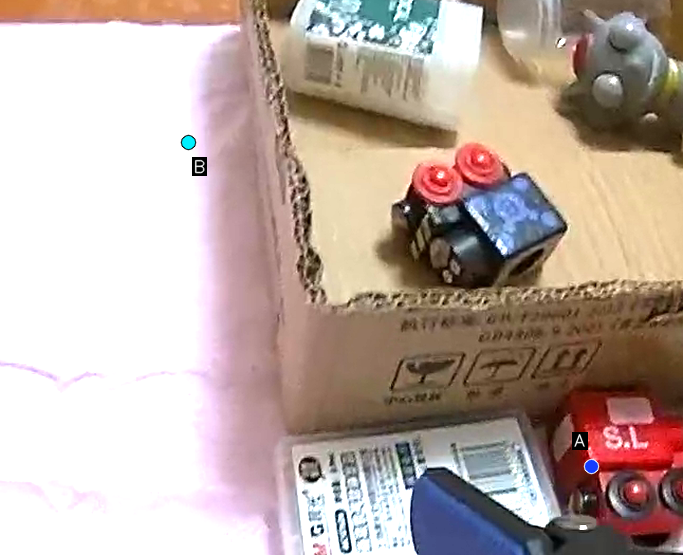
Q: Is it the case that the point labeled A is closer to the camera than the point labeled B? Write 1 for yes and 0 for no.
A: 1
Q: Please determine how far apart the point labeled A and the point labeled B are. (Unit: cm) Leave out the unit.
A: 21.8
